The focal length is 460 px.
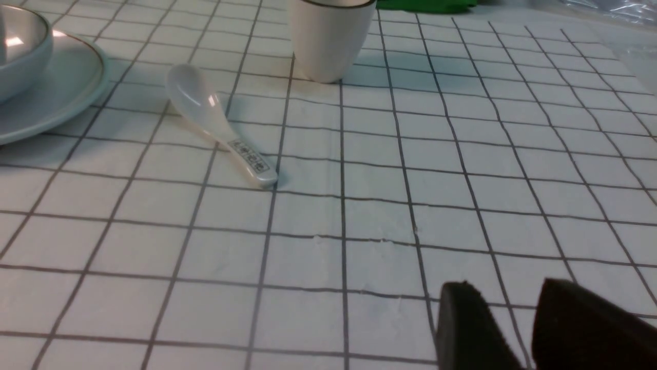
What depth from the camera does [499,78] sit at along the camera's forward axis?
1.645 ft

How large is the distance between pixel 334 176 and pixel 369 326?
127mm

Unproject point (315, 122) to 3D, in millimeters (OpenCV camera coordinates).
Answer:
(-19, -61, 399)

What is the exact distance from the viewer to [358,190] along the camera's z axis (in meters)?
0.340

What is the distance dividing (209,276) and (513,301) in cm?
18.1

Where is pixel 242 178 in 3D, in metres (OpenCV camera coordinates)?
(-0.069, -0.011, 0.334)

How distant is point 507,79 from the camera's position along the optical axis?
50.0cm

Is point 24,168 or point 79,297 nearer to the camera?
point 79,297

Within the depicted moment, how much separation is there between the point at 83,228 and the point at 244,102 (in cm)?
17.6

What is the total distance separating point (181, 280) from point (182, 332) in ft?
0.108

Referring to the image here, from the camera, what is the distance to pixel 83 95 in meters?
0.360

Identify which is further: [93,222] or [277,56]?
[277,56]

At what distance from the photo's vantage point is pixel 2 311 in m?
0.237

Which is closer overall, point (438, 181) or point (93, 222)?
point (93, 222)

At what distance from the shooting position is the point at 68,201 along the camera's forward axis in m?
0.298

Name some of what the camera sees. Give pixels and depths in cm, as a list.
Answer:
- plate (56,87): 36.9 cm

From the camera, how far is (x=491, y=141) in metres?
0.410

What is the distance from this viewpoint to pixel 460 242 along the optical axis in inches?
12.35
